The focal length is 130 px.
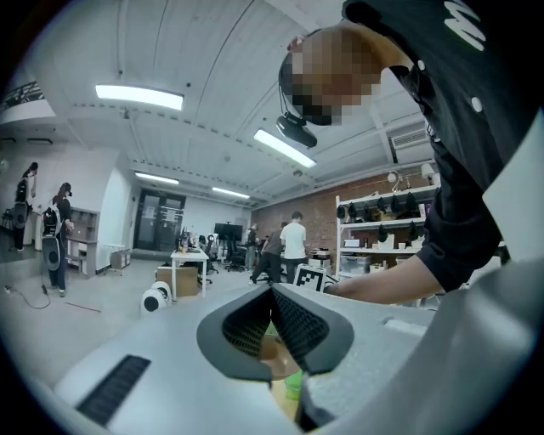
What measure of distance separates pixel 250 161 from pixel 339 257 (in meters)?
2.792

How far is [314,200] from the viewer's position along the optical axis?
3522mm

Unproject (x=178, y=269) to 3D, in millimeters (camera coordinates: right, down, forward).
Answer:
(-1567, 869, 1831)

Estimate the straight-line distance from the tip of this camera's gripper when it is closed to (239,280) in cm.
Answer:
356.5

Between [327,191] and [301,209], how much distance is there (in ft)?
3.230

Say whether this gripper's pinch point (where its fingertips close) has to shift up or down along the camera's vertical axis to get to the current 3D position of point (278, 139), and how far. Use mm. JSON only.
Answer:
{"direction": "up", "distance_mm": 1182}

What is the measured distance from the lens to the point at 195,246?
3.032 meters

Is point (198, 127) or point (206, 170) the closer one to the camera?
point (198, 127)

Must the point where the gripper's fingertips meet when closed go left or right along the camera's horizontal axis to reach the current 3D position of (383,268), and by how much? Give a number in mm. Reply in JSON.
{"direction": "right", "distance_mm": 1809}

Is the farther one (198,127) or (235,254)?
(235,254)

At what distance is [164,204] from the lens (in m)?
4.226

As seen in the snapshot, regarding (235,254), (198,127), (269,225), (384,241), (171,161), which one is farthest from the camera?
(269,225)

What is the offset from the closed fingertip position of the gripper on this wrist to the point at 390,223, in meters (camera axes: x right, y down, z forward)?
(1.786, 0.022, 1.410)

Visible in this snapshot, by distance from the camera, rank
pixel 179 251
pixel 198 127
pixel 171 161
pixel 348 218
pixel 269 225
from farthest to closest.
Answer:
pixel 269 225 > pixel 171 161 > pixel 348 218 > pixel 179 251 > pixel 198 127

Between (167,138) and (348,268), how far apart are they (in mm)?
4256

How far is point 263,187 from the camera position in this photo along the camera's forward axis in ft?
14.237

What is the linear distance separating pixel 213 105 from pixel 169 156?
2.031 metres

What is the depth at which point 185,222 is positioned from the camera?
14.837 feet

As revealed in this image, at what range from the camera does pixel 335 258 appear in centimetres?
282.7

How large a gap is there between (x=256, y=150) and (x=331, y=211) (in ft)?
7.517

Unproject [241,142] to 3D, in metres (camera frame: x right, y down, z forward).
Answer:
(-0.561, -1.474, 2.226)

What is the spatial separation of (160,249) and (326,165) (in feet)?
20.707

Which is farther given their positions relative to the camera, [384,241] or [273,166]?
[273,166]

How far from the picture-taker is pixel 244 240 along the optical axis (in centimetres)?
585.0

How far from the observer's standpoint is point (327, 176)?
10.666 feet

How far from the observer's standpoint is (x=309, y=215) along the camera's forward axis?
361.9 centimetres

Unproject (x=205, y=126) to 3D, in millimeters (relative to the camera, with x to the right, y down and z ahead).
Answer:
(-1118, -1581, 1767)
